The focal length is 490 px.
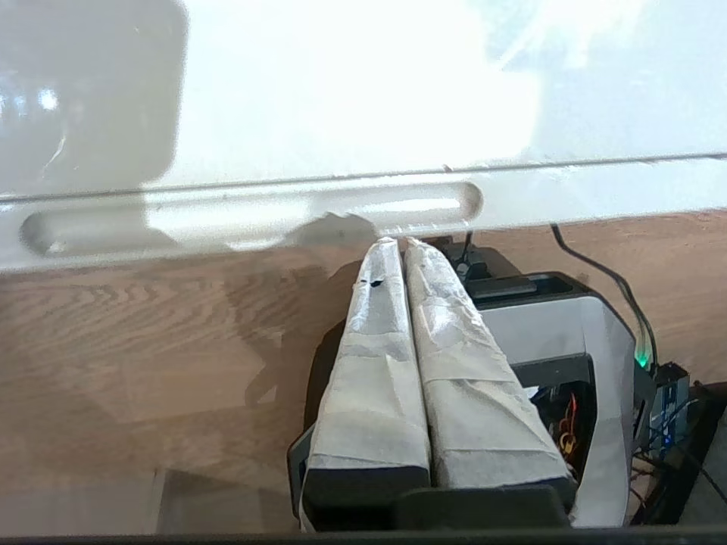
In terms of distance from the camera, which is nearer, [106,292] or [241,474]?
[106,292]

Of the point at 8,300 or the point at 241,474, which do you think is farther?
the point at 241,474

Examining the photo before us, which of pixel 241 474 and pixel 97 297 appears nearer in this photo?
pixel 97 297

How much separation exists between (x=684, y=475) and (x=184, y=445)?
110.3 cm

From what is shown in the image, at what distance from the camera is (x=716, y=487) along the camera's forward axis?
40.39 inches

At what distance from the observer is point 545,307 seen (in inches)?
24.65

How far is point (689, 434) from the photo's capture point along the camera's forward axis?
1094mm

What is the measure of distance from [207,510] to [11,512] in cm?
33.5

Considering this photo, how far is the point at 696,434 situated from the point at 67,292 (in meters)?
1.285

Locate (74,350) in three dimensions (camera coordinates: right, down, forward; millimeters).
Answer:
(-465, 125, 777)

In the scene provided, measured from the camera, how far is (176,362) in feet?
2.703

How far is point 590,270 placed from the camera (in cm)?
93.5

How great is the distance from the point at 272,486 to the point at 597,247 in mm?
785

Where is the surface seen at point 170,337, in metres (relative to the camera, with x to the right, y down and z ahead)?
(-0.319, 0.108, 0.804)

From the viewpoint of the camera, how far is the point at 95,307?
75.7 centimetres

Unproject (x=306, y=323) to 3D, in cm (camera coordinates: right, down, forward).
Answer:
(-10.0, 8.8, 84.9)

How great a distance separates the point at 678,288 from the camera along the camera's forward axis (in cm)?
100.7

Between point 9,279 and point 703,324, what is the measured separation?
1310mm

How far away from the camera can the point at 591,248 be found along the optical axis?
919 millimetres

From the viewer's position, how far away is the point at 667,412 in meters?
1.061

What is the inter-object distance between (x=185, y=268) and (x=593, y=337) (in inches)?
23.73
